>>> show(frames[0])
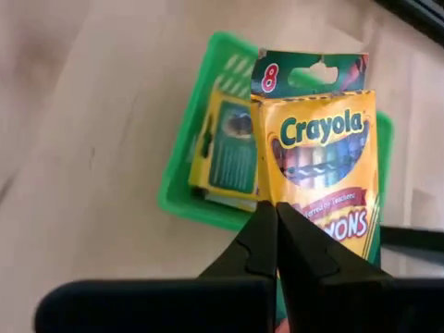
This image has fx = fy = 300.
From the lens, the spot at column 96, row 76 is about 8 in away.
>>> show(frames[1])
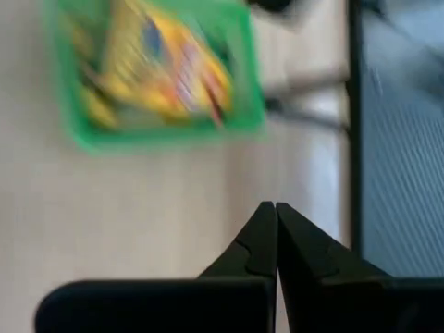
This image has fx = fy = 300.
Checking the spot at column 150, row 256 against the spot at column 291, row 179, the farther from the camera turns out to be the spot at column 291, row 179.
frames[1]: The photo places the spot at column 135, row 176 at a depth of 10 in.
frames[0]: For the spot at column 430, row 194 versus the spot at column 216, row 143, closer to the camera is the spot at column 216, row 143.
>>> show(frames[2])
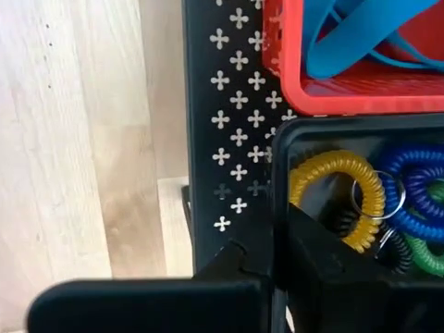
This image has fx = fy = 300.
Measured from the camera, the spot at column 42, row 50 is 9 in away.
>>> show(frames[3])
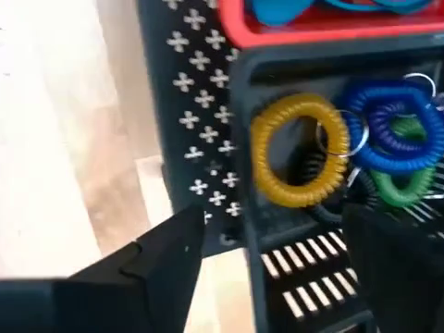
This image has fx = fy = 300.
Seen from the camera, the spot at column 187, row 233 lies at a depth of 3 in.
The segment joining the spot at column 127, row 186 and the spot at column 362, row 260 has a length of 9 in.
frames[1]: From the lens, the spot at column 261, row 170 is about 13 in away.
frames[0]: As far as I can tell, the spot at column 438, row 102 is 13 in from the camera.
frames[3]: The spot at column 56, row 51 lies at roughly 9 in from the camera.
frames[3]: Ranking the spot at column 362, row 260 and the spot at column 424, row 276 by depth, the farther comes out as the spot at column 362, row 260.
